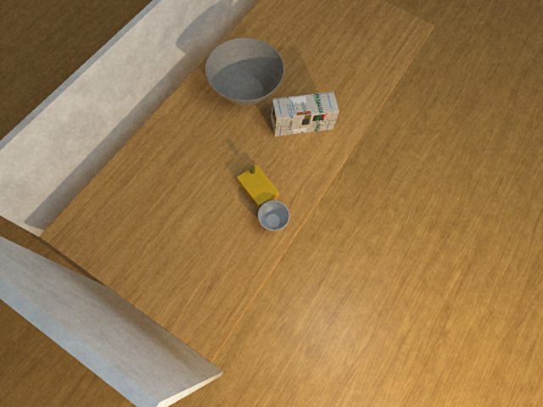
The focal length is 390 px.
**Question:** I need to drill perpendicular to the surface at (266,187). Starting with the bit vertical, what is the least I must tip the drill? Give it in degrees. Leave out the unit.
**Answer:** 0

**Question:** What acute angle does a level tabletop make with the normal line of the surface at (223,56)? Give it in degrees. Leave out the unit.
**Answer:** 27

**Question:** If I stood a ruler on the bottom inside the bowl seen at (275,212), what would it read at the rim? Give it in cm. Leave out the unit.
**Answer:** 4.3

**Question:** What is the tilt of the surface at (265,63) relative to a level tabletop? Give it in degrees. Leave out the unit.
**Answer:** 61

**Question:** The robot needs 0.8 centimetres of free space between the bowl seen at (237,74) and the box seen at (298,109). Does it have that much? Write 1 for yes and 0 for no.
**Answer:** 1

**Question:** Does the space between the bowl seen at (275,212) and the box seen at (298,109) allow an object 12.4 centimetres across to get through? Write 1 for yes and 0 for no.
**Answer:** 1

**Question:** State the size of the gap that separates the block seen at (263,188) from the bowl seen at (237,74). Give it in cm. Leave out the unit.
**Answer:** 18.6

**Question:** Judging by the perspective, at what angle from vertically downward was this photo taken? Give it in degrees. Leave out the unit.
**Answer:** 22

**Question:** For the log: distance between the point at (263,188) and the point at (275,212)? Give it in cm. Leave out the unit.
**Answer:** 7.7

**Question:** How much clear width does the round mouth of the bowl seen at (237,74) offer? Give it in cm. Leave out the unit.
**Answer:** 23.6

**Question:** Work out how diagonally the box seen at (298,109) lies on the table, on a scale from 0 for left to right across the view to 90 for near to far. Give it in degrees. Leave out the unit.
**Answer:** 10

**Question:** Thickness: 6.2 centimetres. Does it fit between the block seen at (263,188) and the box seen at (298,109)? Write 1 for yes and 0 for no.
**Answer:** 1

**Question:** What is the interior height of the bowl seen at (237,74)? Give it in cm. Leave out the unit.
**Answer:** 10.9

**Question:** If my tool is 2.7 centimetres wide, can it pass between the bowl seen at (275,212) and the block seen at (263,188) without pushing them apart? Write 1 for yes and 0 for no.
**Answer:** 0

